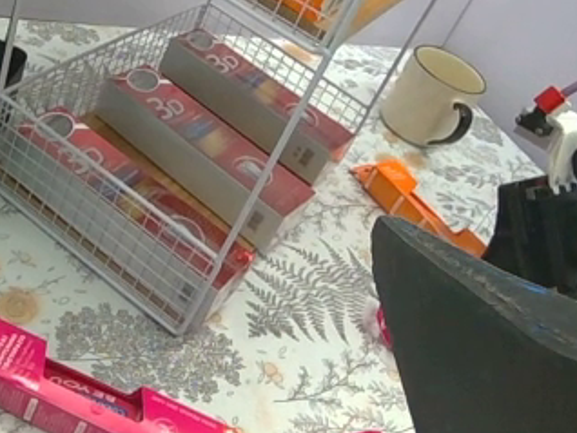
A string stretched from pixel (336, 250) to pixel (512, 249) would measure 0.141 m.
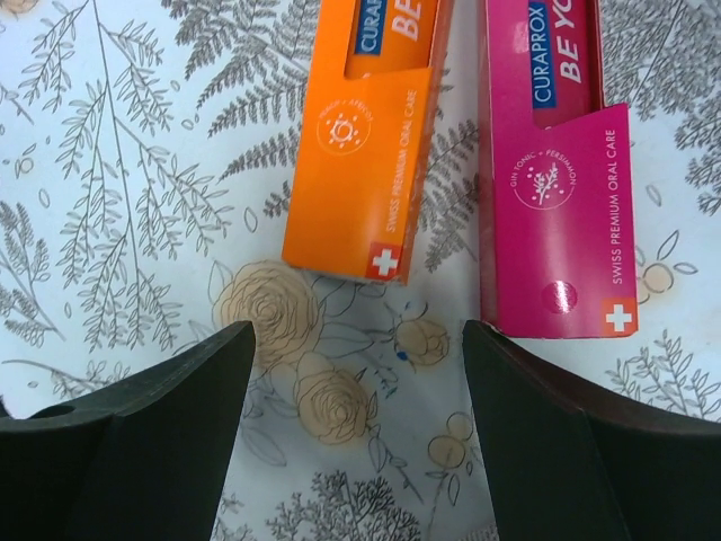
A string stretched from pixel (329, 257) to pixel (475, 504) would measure 0.100 m.
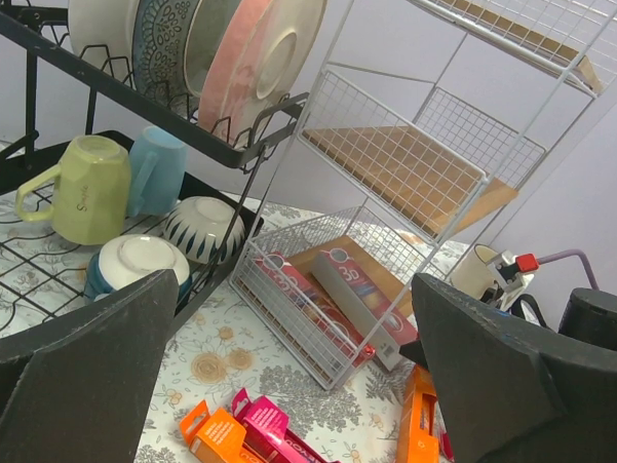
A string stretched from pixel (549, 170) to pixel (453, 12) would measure 0.762 m.
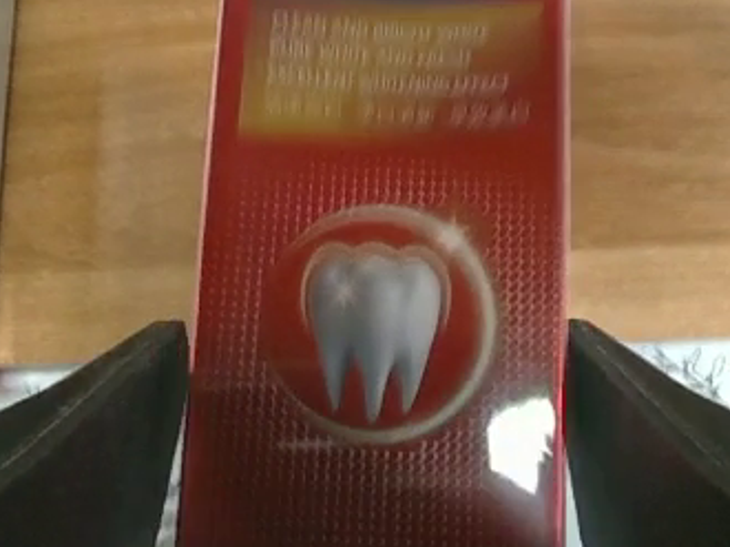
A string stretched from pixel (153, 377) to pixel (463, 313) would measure 0.047 m.
